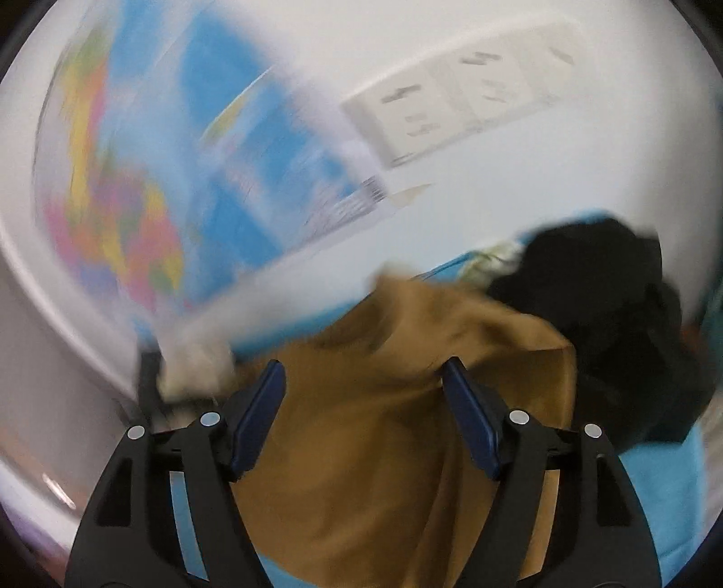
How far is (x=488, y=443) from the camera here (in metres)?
0.067

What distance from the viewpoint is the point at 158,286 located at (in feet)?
1.429

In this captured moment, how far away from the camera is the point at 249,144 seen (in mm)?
251

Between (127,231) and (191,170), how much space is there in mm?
218

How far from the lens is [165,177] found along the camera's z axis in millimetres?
279

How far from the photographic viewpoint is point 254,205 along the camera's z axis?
30.4 centimetres

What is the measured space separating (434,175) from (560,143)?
139mm

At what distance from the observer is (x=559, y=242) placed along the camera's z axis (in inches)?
9.39

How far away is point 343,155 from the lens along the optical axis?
25.2 centimetres

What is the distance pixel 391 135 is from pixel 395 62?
0.243 feet

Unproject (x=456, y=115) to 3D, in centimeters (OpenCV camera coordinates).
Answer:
(8.6, -16.5, 20.4)

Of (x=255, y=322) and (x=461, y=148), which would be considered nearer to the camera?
(x=461, y=148)

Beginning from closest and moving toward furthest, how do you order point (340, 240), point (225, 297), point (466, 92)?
point (466, 92)
point (340, 240)
point (225, 297)

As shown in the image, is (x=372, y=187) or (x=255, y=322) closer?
(x=372, y=187)

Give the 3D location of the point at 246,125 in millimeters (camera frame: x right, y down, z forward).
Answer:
(-122, -180, 236)

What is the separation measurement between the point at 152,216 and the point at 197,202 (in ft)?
0.353

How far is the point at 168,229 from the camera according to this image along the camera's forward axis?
340mm
